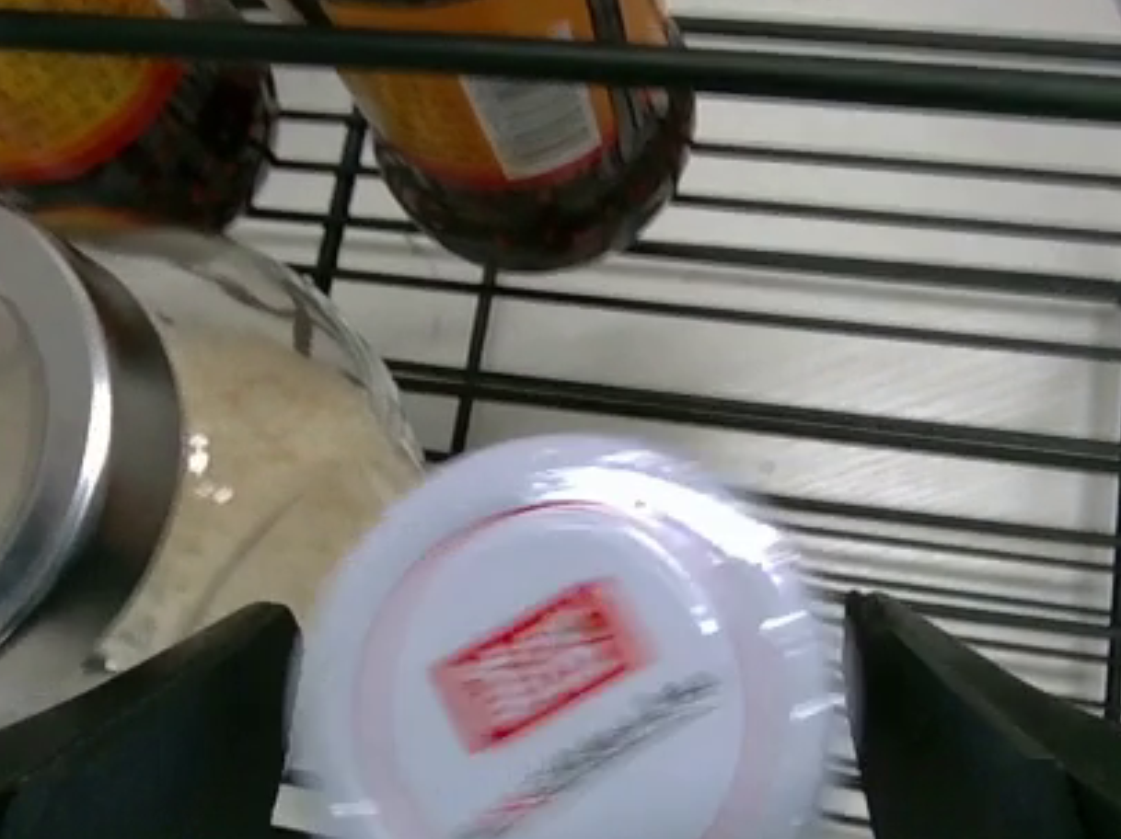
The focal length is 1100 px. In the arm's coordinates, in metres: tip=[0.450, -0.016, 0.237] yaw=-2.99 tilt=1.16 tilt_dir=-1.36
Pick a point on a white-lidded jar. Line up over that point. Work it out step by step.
White-lidded jar: at (567, 699)
Going straight down, the gripper lands at: (569, 620)
Error right in the image ≈ 0.004 m
Error up in the image ≈ -0.013 m
Image right, in the arm's axes = (cos(yaw), sin(yaw)) = (cos(-2.99), sin(-2.99)) = (-0.989, -0.151)
Image up, in the arm's axes = (-sin(yaw), cos(yaw)) = (0.151, -0.989)
Move = error right · image right + error up · image up = 0.004 · (-0.989, -0.151) + (-0.013) · (0.151, -0.989) = (-0.006, 0.012) m
Goal = tip + move = (0.450, -0.016) + (-0.006, 0.012) = (0.444, -0.004) m
Distance to move = √((-0.006)² + 0.012²) = 0.013 m
Already lined up (within 0.02 m)? 0.013 < 0.02, so yes
